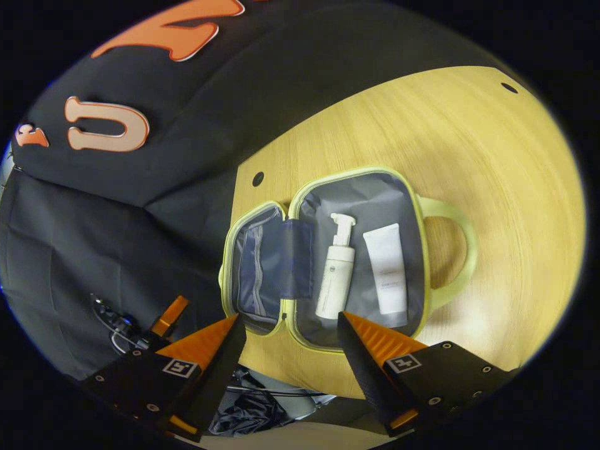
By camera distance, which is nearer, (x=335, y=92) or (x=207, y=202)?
(x=335, y=92)

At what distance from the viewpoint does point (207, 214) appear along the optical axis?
32.49 inches

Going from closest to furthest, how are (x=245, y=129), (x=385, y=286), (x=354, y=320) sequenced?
(x=354, y=320), (x=385, y=286), (x=245, y=129)

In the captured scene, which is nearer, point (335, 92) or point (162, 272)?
point (335, 92)

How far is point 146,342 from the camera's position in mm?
140

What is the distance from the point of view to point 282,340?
377mm

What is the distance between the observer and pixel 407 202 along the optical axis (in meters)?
0.25

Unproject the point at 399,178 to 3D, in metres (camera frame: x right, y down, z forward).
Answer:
(0.140, -0.074, 0.249)

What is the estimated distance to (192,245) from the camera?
80.2cm

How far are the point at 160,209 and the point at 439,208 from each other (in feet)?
2.97

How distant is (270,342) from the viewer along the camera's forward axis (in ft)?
1.29

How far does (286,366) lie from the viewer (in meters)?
0.34

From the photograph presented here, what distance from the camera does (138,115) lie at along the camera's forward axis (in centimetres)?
30.4

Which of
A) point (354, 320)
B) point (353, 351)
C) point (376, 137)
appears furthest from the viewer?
point (376, 137)

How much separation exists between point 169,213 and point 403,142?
34.17 inches

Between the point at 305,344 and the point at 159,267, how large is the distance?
2.272ft

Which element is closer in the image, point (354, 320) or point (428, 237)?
point (354, 320)

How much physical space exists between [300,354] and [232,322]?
0.31m

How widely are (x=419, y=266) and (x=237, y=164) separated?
0.67 metres

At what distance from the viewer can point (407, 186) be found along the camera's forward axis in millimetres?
235

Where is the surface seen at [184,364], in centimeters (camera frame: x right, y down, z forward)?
(-5.2, 7.4, 6.0)

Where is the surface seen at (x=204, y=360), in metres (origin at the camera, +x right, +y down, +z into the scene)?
(-0.048, 0.080, 0.072)

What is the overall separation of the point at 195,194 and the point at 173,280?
0.42 m
